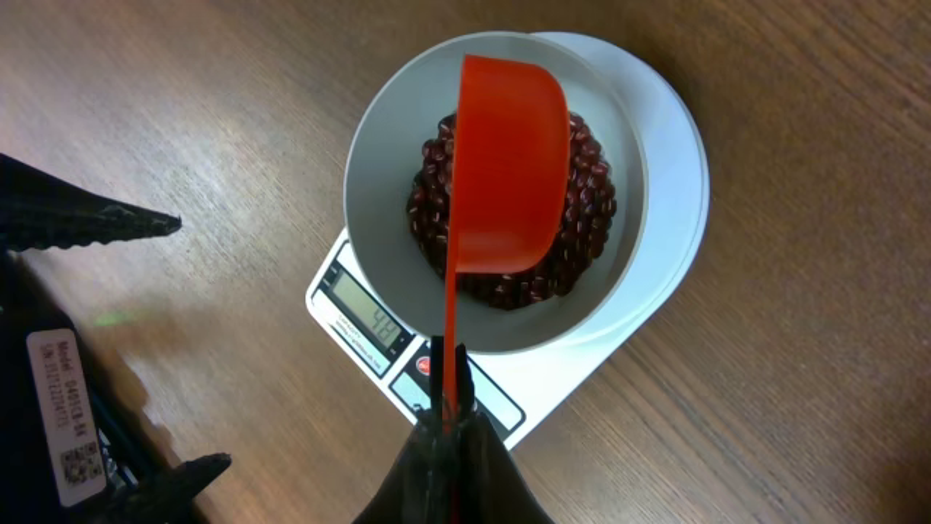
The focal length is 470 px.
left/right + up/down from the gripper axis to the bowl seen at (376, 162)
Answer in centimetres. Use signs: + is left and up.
[3.8, 2.4]

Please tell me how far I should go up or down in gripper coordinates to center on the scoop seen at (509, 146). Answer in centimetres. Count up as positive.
5.4

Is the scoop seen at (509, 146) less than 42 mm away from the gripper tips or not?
No

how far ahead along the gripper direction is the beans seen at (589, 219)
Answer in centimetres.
11.6

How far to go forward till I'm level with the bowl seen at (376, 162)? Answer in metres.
0.135

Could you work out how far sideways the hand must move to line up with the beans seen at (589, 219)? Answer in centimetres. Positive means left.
-5.3

